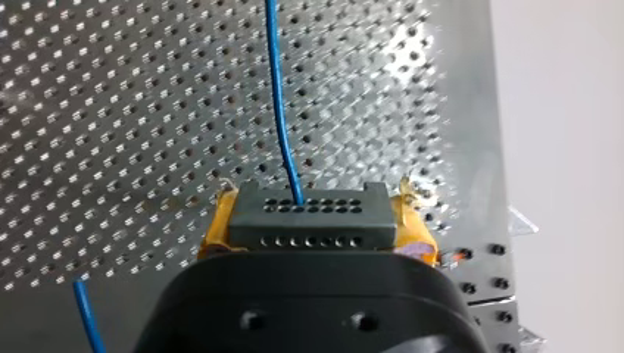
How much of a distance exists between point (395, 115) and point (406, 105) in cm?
1.4

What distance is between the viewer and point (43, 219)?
1.190ft

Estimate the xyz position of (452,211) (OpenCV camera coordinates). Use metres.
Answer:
(0.124, 0.026, 0.387)

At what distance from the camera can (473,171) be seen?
38.7 cm

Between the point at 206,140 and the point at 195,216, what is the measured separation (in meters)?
0.065

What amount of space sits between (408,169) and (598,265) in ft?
0.698

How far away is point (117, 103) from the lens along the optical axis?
36.1 centimetres

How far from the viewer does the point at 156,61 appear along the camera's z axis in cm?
36.3

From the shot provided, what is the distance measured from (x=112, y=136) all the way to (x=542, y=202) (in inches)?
15.09

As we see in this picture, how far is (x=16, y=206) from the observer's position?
35.7cm

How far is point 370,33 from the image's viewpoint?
37.7 cm

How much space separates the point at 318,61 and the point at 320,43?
0.015 m

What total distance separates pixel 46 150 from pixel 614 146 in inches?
19.41

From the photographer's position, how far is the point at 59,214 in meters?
0.360

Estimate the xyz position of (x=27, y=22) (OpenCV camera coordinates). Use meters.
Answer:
(-0.228, -0.128, 0.354)

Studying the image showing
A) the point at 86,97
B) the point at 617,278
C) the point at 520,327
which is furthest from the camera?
the point at 617,278

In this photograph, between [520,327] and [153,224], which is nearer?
[153,224]

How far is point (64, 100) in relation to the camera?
0.358m

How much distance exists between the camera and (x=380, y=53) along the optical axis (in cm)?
37.8

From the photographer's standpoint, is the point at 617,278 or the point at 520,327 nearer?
the point at 520,327

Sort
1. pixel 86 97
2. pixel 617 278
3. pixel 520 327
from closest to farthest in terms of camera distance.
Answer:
pixel 86 97
pixel 520 327
pixel 617 278

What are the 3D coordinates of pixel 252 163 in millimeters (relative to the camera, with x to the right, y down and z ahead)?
(-49, -15, 371)
